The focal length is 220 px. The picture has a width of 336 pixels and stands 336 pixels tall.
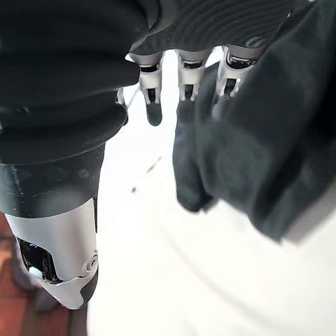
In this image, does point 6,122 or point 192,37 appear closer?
point 6,122

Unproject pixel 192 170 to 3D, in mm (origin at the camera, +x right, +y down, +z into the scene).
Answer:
(38, 5, 358)

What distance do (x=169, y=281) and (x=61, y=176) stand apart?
413 mm

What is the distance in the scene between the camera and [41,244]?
72mm

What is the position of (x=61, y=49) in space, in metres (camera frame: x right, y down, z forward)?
(-0.023, -0.025, 0.047)

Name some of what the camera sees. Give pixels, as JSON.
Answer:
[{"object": "black cloth", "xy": [269, 140]}]

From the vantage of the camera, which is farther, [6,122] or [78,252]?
[78,252]

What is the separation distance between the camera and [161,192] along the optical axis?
0.49 metres

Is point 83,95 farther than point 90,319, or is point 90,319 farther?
point 90,319

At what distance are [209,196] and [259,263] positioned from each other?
0.393 ft

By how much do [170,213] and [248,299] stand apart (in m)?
0.19

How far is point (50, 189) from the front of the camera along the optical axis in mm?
62

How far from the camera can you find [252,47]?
0.326ft

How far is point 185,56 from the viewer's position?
0.399ft

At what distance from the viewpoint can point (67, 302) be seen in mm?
90

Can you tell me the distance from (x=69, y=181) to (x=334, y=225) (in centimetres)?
28.2

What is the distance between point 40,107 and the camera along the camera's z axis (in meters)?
0.05

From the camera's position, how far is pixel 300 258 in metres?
0.27
